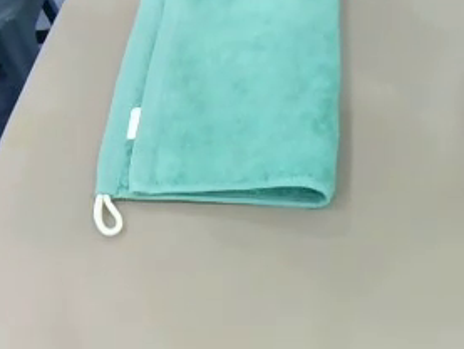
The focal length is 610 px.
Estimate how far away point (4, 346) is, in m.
0.376
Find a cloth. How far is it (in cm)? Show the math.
Pixel: (226, 96)
Endpoints: (123, 63), (339, 70)
Size in the image = √((339 − 123)² + (70 − 63)²) = 216 px
Physical size ≈ 18.6 cm
Depth = focal length × physical size ÷ size in the image = 610 × 18.6 ÷ 216 = 52.5 cm
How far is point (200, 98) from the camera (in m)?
0.483
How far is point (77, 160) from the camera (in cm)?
45.1
